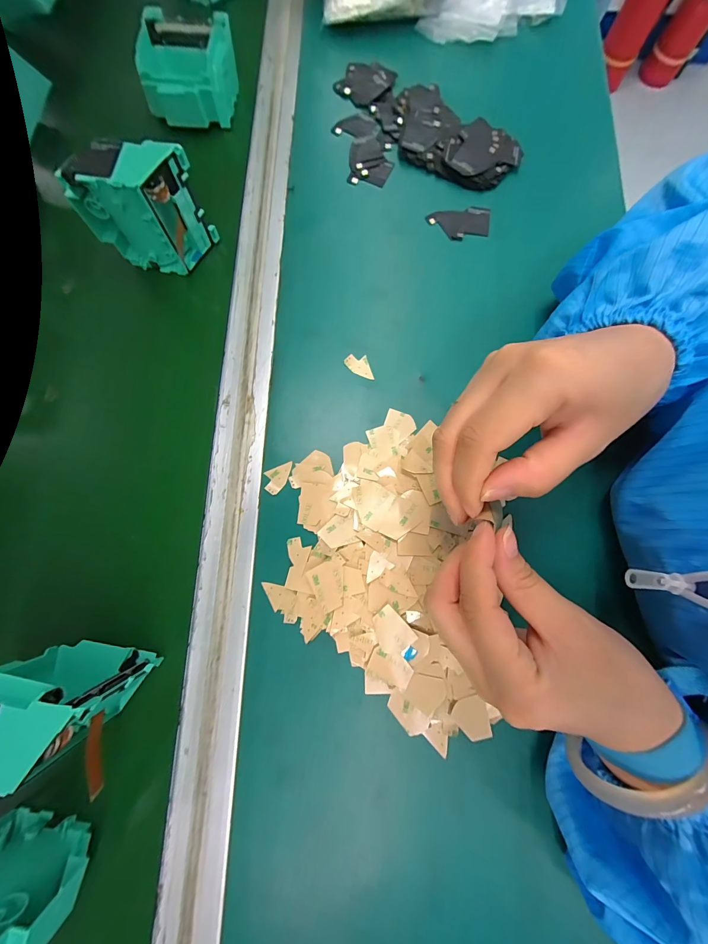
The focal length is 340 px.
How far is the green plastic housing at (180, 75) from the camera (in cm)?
30.5
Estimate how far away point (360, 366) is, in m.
0.27
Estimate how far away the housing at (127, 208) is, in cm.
25.3
